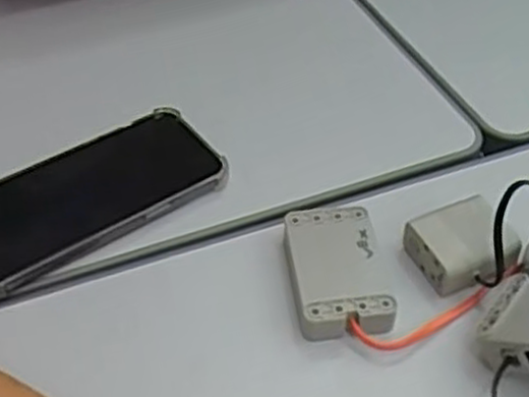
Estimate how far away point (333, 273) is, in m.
0.419
